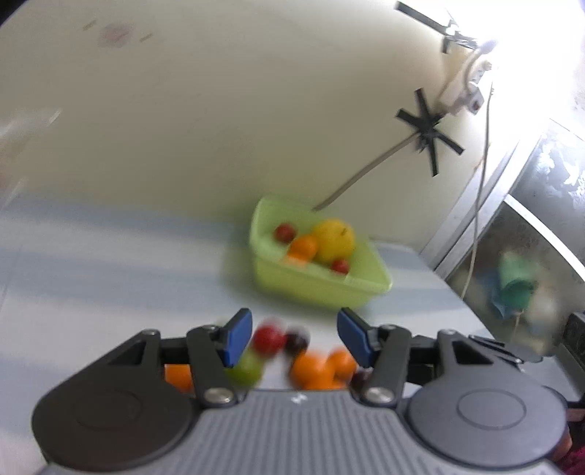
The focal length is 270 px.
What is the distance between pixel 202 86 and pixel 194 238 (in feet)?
0.618

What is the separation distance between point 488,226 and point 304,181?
516 mm

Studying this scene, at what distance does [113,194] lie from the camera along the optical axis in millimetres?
294

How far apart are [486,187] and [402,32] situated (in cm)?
44.9

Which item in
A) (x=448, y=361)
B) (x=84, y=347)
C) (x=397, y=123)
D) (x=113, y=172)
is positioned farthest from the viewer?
(x=397, y=123)

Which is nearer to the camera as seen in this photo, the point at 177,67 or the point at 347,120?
the point at 177,67

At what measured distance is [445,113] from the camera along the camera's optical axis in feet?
1.294

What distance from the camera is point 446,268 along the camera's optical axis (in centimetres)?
66.7

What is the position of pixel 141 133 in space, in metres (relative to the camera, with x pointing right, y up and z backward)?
(-0.188, 0.140, -0.265)

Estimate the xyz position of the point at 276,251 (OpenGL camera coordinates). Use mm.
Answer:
(-30, -1, -380)

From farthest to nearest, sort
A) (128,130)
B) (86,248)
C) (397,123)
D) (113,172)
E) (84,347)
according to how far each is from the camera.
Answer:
(397,123)
(113,172)
(128,130)
(86,248)
(84,347)

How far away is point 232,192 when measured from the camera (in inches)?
14.72

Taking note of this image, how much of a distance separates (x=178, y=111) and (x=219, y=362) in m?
0.301

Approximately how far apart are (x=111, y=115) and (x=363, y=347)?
0.339m

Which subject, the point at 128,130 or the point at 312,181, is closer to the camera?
the point at 128,130

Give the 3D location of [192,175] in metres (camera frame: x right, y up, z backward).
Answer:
(-0.139, 0.099, -0.332)

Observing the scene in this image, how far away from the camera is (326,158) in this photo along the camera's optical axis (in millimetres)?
396

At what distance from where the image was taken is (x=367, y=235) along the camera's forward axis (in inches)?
21.64

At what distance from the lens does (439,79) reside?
1.177 feet

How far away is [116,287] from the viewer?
211 millimetres

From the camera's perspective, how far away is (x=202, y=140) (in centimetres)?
30.6

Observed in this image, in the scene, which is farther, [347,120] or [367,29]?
[347,120]

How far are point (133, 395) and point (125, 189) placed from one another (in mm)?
329
